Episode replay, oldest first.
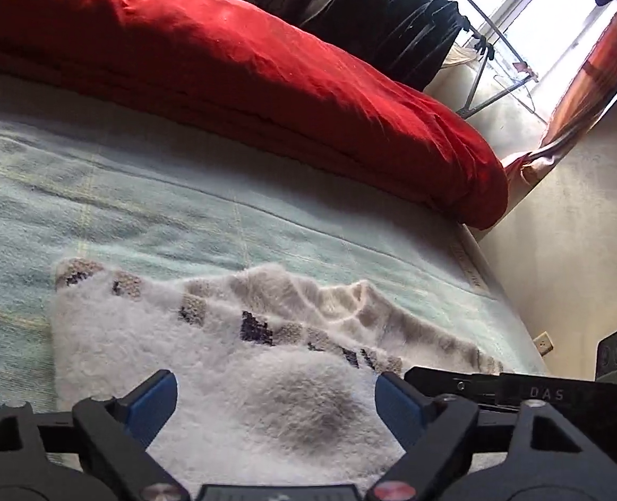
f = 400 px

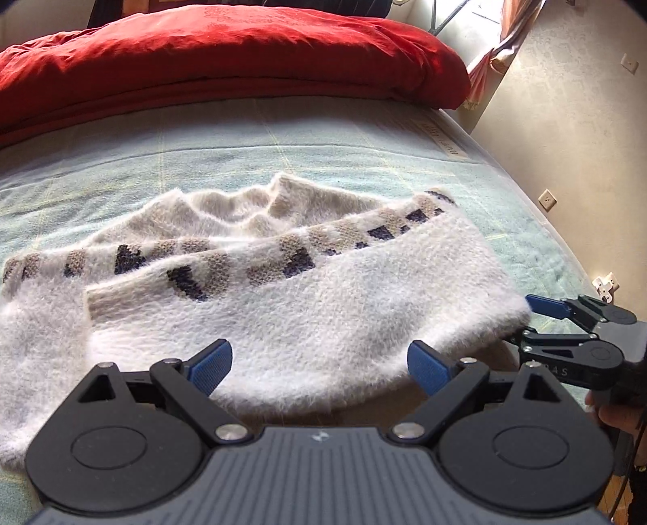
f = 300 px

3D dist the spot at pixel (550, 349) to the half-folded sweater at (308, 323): 18.1 centimeters.
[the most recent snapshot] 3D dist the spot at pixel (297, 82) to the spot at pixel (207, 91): 17.6 centimeters.
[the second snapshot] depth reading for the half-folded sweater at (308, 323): 20.7 centimeters.
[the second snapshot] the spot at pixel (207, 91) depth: 42.2 centimeters.
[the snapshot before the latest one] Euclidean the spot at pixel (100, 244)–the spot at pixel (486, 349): 56.1 centimeters.
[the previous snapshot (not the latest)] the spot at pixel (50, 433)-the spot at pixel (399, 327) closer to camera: The spot at pixel (50, 433).
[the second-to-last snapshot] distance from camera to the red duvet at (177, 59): 46.2 centimeters.
